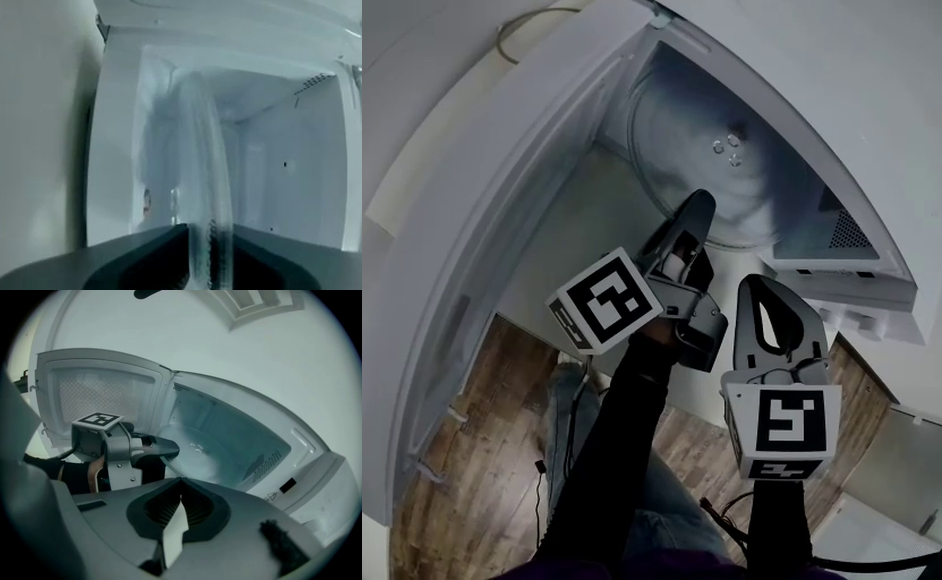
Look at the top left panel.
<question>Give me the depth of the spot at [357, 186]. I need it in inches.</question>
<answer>Around 4.9 inches.</answer>
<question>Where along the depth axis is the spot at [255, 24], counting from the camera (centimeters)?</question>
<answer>Around 10.5 centimeters.</answer>
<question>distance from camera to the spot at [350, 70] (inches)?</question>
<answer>Around 5.3 inches.</answer>
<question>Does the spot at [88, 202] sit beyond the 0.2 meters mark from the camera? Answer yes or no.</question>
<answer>No.</answer>
